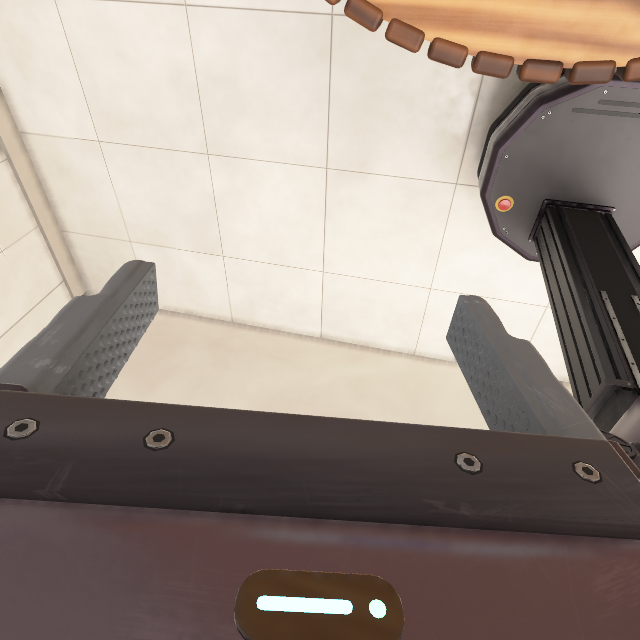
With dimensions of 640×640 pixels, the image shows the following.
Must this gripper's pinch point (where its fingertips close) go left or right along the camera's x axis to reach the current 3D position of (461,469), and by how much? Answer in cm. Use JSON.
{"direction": "right", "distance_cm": 2.7}

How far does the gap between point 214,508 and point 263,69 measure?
5.112 feet

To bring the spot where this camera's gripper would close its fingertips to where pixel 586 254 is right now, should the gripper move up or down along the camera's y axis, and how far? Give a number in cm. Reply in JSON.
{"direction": "up", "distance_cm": 14.4}

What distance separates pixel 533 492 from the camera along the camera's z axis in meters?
0.069

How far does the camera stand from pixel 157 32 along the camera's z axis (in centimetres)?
137.7

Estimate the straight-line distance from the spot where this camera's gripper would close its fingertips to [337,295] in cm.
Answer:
175.2

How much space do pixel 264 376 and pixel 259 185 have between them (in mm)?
804

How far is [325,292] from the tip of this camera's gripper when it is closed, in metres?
1.756

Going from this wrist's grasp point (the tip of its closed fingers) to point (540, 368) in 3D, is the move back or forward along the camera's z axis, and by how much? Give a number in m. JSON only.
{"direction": "back", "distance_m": 0.040}

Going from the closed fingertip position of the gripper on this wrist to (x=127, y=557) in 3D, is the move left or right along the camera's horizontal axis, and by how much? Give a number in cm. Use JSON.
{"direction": "left", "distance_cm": 1.9}

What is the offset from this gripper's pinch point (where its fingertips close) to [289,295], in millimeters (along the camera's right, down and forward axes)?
(-134, -104, 1811)

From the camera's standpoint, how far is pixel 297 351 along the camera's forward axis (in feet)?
6.682

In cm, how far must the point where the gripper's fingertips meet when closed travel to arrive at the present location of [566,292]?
95.5

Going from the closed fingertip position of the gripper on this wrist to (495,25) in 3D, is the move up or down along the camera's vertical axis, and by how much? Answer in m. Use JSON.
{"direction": "up", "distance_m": 0.388}

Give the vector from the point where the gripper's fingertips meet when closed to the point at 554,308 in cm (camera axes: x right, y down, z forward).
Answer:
(54.4, -2.0, 84.1)

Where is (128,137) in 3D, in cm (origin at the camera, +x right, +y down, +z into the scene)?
(-72.0, -68.6, 164.0)

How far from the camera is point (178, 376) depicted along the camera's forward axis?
6.259ft

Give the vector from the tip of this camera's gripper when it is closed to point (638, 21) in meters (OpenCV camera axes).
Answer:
(0.405, -0.369, 0.386)

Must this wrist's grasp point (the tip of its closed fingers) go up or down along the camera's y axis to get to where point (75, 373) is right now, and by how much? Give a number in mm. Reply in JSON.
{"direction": "down", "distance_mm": 19}

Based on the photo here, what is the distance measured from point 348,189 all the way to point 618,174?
0.812 m
